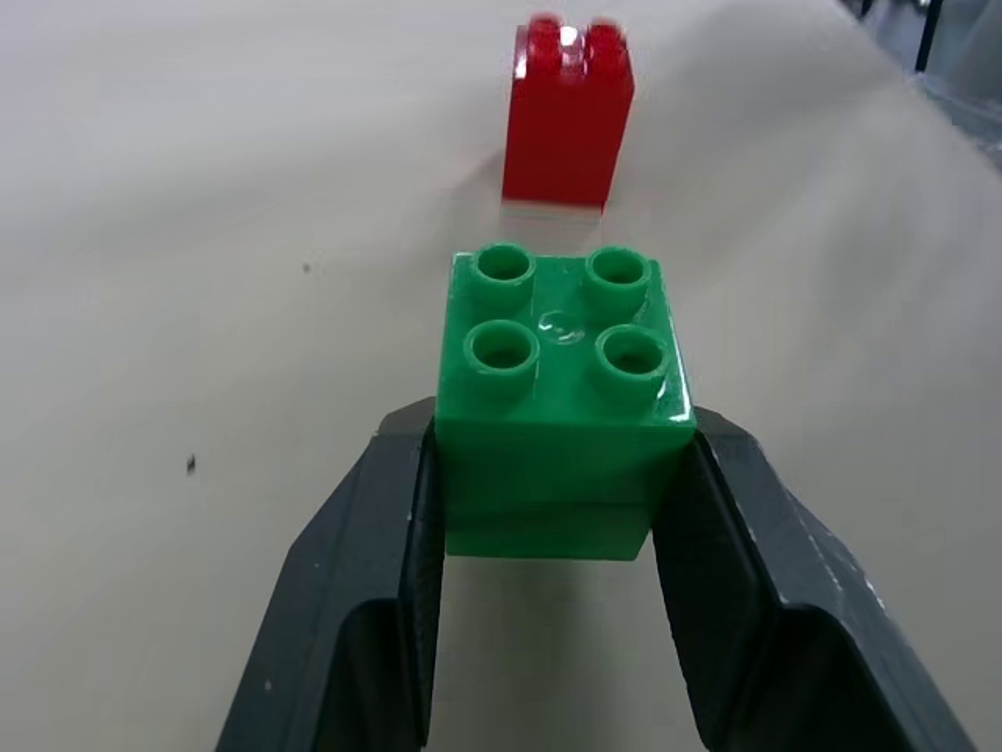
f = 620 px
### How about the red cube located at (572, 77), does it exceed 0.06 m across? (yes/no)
No.

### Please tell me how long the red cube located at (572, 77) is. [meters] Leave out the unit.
0.047

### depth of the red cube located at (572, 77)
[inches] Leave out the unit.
6.3

